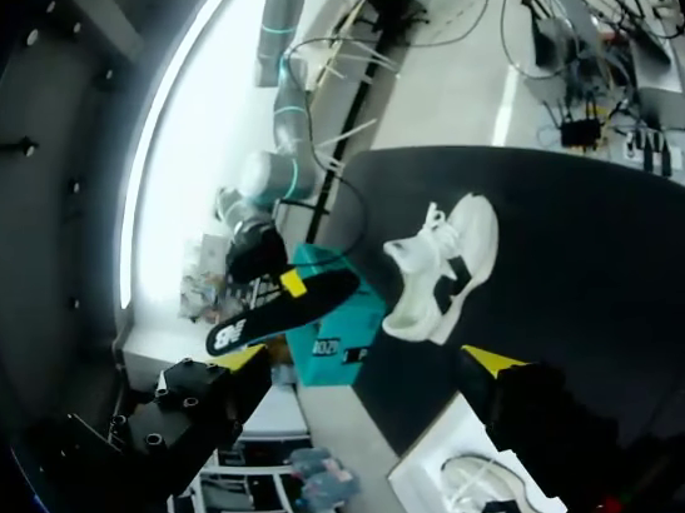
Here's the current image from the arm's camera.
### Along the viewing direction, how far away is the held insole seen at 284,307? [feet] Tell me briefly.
Maybe 1.2 ft.

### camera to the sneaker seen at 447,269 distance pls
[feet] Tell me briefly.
Around 1.3 ft.

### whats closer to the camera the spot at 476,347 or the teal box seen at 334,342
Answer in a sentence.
The closer one is the spot at 476,347.

